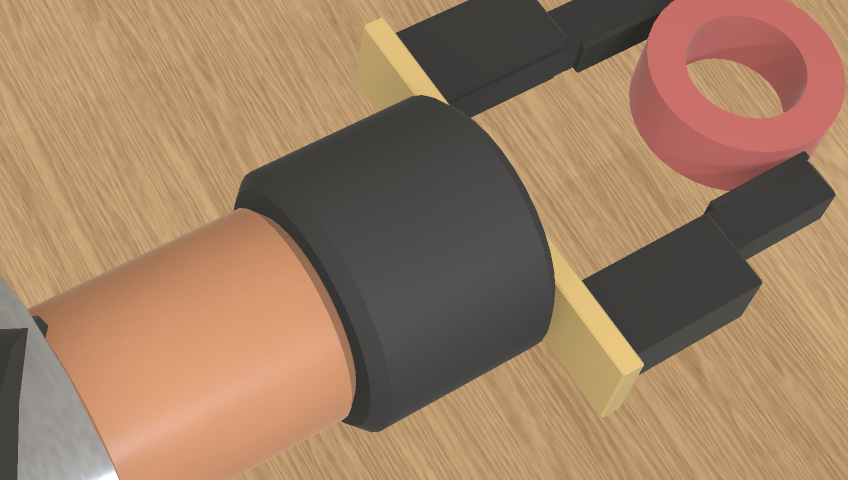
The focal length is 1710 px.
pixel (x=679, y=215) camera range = 160.1 centimetres.
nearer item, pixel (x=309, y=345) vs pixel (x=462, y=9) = Pixel (x=309, y=345).
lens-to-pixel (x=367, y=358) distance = 37.1 centimetres.
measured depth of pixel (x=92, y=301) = 36.2 centimetres.
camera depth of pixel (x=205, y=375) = 35.7 centimetres.
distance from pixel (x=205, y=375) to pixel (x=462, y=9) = 12.8 centimetres.
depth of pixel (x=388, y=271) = 36.8 centimetres.
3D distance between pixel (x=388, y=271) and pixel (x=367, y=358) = 2.0 centimetres.
